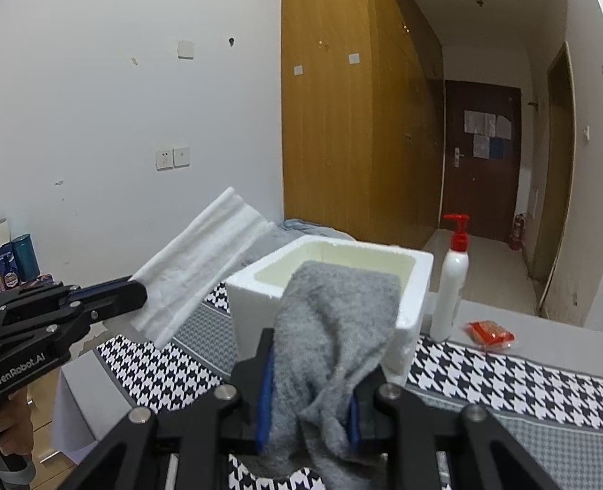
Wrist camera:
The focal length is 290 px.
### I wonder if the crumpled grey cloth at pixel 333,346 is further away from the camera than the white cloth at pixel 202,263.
no

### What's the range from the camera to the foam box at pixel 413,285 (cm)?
about 24.3 cm

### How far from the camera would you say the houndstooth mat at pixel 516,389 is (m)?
about 0.269 m

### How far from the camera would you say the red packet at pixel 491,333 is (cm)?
about 35.9 cm

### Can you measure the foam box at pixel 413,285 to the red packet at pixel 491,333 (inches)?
about 9.6 in

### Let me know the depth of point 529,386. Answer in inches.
about 10.5 in

